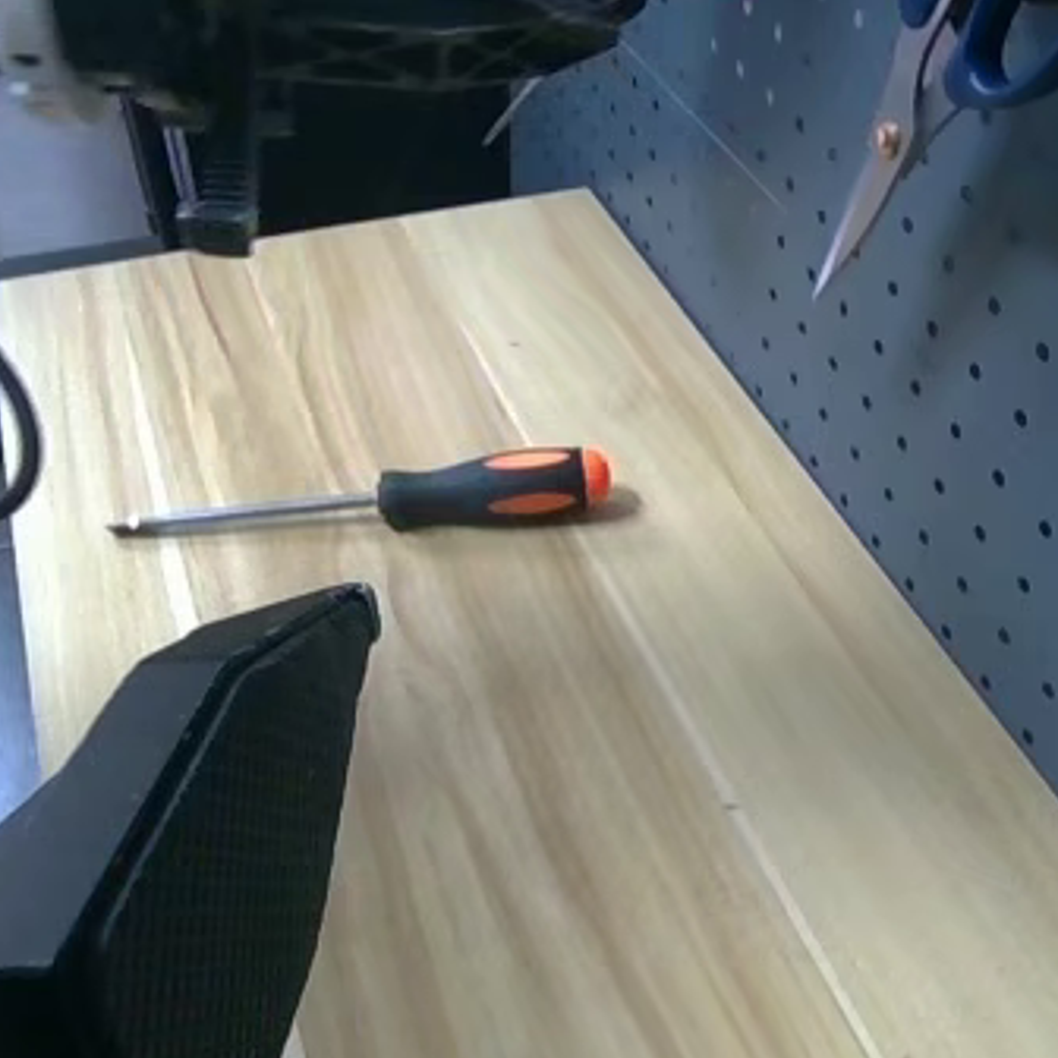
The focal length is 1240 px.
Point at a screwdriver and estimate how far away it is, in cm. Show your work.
Position in the image: (502, 489)
Edges: (115, 532), (609, 477)
Size in pixels = sqrt((609 - 115)^2 + (532 - 477)^2) = 497 px
Actual size ≈ 18.2 cm
Depth = focal length * actual size / size in pixels = 1240 * 18.2 / 497 = 45.4 cm
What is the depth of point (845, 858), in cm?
37.5
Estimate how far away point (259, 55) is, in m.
0.246
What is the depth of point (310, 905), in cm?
8.9
